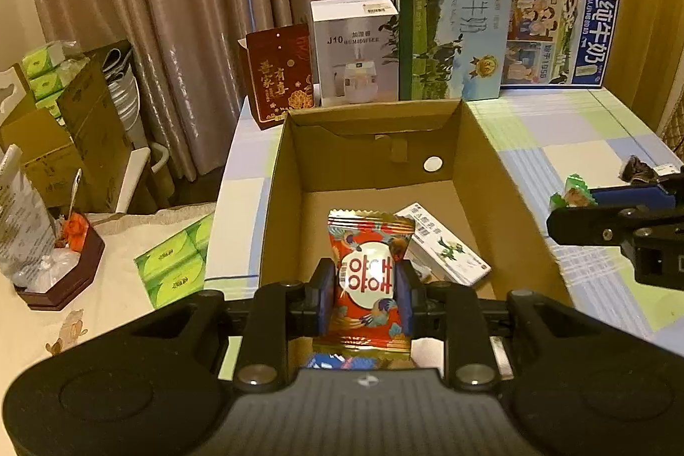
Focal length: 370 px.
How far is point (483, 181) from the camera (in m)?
0.386
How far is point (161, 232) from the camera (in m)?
0.788
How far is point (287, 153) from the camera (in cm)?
40.1
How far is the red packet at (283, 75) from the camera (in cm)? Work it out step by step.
Actual size ≈ 11.0 cm
Endpoints: (246, 82), (311, 71)
Size in the image = √((311 - 246)² + (82 - 71)²) = 66 px
Distance = focal length · actual size / size in the image = 370 · 11.0 / 66 = 61.7 cm
